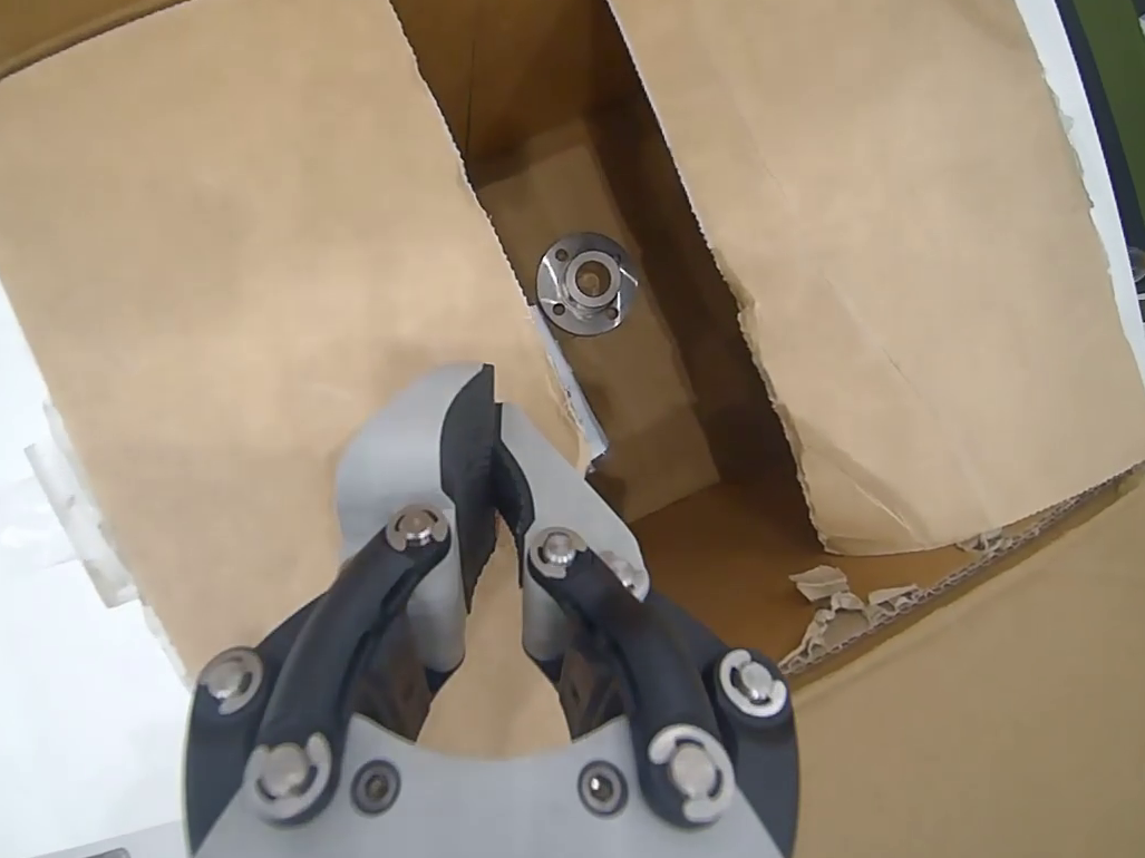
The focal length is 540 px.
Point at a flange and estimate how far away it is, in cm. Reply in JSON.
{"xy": [584, 283], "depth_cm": 29.4}
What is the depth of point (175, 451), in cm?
12.8
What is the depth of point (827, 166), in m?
0.15
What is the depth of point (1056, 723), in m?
0.15
